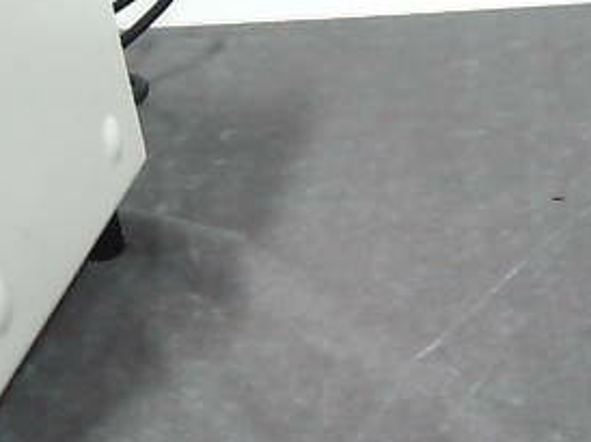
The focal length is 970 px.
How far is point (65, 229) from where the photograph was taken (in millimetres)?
356

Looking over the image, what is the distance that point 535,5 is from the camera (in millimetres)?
669

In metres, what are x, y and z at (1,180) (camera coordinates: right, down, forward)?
(-0.089, -0.012, 0.309)

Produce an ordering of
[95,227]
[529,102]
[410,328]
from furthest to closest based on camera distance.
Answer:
[529,102], [95,227], [410,328]

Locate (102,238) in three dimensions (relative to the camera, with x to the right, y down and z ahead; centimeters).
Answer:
(-8.2, 0.8, 42.3)

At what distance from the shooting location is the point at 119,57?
16.43 inches

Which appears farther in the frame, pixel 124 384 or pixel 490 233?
pixel 490 233

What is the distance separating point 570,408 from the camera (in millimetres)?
308

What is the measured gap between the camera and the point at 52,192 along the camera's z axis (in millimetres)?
347

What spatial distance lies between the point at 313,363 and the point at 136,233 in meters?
0.135

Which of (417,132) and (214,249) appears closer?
(214,249)

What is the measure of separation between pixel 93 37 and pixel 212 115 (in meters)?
0.178

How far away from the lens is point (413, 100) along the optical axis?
0.556 metres

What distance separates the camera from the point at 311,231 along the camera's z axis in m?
0.433

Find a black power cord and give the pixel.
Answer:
[147,11]

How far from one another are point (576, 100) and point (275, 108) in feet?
0.551

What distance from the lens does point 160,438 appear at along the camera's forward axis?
1.053 ft

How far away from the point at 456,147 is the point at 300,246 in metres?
0.117
